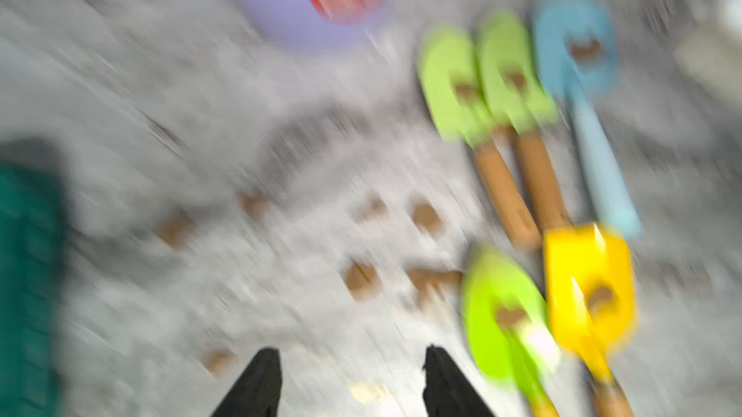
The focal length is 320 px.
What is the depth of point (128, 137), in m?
0.300
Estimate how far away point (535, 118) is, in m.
0.287
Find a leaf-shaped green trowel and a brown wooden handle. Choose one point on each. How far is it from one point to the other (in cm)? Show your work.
Leaf-shaped green trowel: pixel (511, 342), depth ≈ 25.9 cm
Brown wooden handle: pixel (495, 175), depth ≈ 26.3 cm
Gap across the image ≈ 12.8 cm
Depth gap = 26.3 - 25.9 = 0.4 cm
Total distance = √(gap across the image² + depth gap²) = √(12.8² + 0.4²) = 12.8 cm
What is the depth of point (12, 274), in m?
0.238
